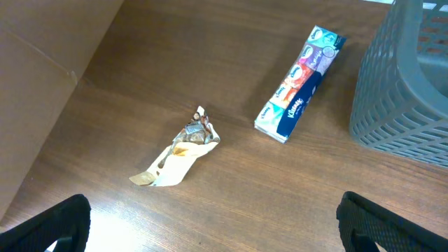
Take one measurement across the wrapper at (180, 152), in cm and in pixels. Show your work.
Physical span: about 17.1 cm
Edges: (149, 185), (210, 123)
Span in pixels = sqrt((210 - 149)^2 + (185 - 123)^2) = 87 px
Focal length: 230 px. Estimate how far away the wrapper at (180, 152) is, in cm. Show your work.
Depth = focal length * physical span / span in pixels = 230 * 17.1 / 87 = 45.2 cm
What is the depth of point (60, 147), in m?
0.561
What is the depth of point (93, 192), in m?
0.512
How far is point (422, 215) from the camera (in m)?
0.418
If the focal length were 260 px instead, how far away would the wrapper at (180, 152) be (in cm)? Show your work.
Depth = focal length * physical span / span in pixels = 260 * 17.1 / 87 = 51.1 cm
